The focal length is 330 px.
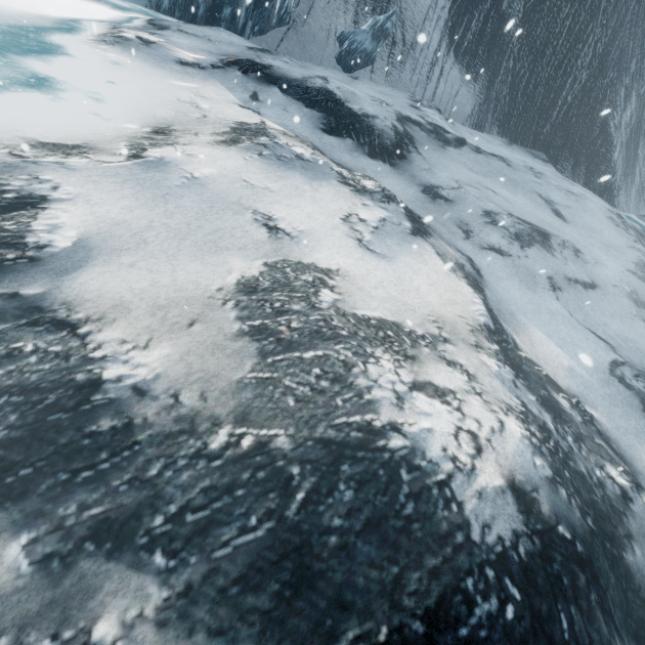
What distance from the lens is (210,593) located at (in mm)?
1165

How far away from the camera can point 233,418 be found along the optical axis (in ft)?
5.24

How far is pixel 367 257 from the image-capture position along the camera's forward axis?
10.3ft

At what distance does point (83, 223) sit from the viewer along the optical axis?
2521 millimetres

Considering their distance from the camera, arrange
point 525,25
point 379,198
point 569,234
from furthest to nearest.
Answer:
1. point 525,25
2. point 569,234
3. point 379,198

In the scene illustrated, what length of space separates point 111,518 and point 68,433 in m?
0.44

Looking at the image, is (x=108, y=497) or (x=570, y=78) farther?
(x=570, y=78)

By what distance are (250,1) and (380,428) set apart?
48.9ft

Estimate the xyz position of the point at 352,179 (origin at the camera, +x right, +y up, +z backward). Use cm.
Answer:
(41, 193, -443)

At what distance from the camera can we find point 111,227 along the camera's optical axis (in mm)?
2562

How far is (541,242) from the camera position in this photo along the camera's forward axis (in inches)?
239

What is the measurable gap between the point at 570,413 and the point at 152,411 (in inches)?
113

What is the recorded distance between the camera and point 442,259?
3.83m

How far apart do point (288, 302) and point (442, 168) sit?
23.7 ft

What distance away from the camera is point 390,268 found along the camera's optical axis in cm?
311

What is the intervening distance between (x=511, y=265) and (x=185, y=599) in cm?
549

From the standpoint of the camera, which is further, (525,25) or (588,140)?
(588,140)

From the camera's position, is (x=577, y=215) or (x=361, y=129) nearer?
(x=361, y=129)

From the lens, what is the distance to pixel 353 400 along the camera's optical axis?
1.65m

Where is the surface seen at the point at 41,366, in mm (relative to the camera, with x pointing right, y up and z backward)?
(-1473, -228, -1716)

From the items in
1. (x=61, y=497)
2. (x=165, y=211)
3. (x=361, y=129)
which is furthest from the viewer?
(x=361, y=129)

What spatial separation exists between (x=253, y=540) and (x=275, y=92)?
8.14m

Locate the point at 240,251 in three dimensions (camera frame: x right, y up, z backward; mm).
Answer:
(-693, 598, -2758)
